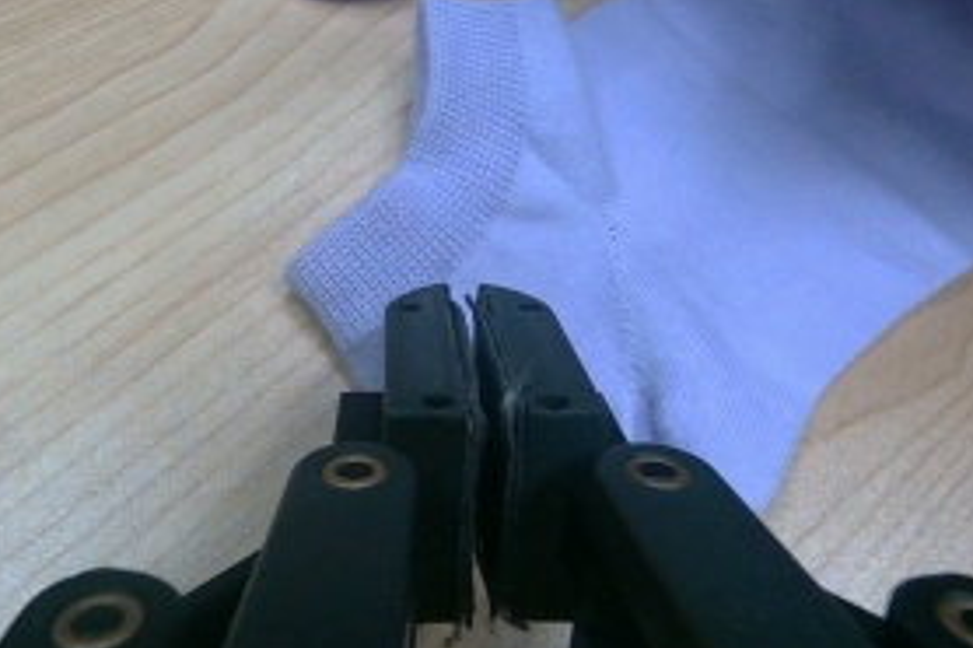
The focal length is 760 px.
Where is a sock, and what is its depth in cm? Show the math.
Position in the image: (722, 162)
Edges: (422, 31), (935, 288)
Apparent size = √((935 - 422)² + (288 - 31)²) = 574 px
Actual size ≈ 9.5 cm
Distance from the camera = focal length · actual size / apparent size = 760 · 9.5 / 574 = 12.6 cm
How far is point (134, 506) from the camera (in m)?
0.102
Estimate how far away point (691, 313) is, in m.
0.103
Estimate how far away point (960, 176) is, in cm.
13.1
